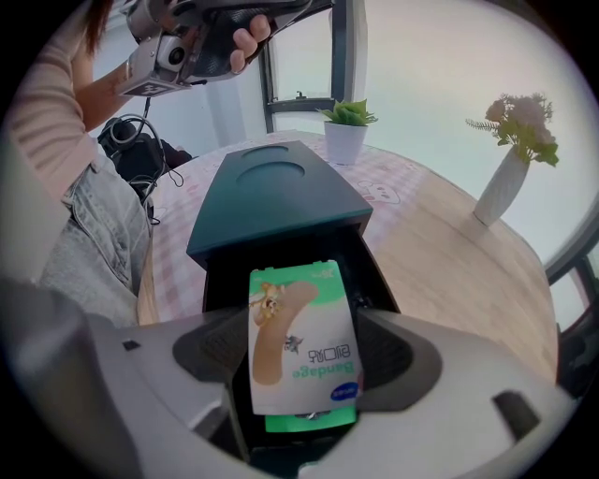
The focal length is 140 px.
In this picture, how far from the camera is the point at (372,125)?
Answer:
~715mm.
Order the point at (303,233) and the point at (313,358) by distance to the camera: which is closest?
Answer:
The point at (313,358).
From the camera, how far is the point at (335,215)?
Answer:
~107mm.
